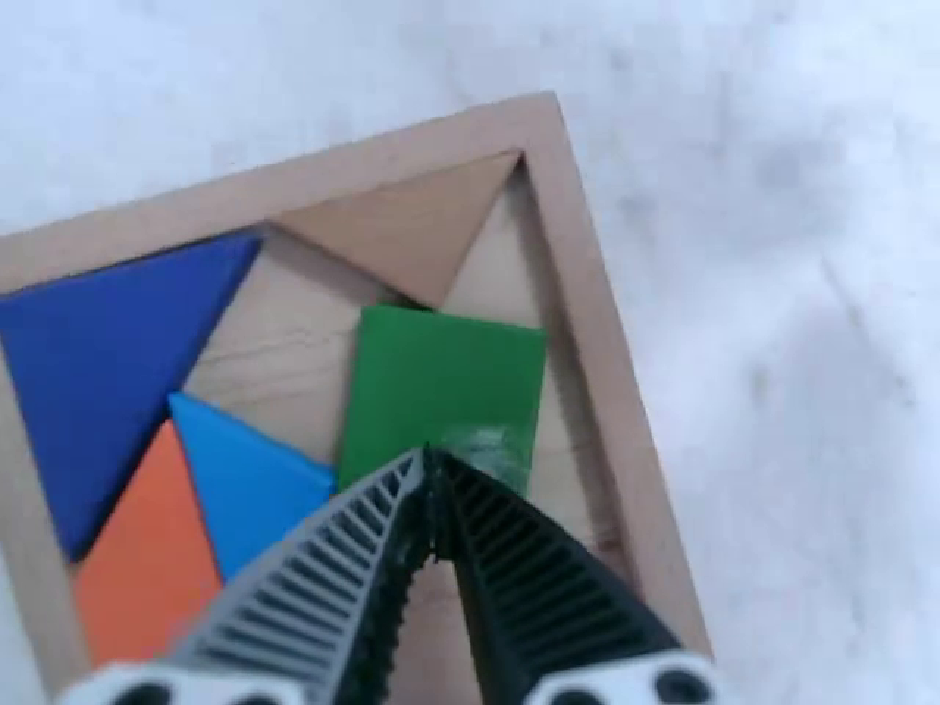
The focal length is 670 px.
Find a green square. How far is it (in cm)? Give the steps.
Location: (441, 384)
Opposite edges: (348, 394), (536, 424)
Size in pixels = sqrt((536 - 348)^2 + (424 - 394)^2) = 190 px
Physical size: about 3.3 cm
Depth = focal length * physical size / size in pixels = 670 * 3.3 / 190 = 11.6 cm
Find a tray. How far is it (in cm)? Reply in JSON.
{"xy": [588, 340], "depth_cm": 11.5}
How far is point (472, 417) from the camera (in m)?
0.114
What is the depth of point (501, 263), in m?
0.117
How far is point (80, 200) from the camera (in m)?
0.117
